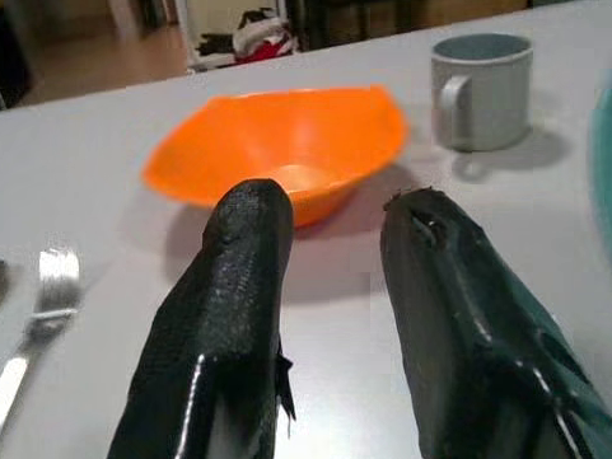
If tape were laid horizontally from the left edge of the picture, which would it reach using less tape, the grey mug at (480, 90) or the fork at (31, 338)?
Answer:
the fork
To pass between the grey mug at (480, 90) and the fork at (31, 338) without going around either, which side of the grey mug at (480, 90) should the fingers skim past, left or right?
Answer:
left
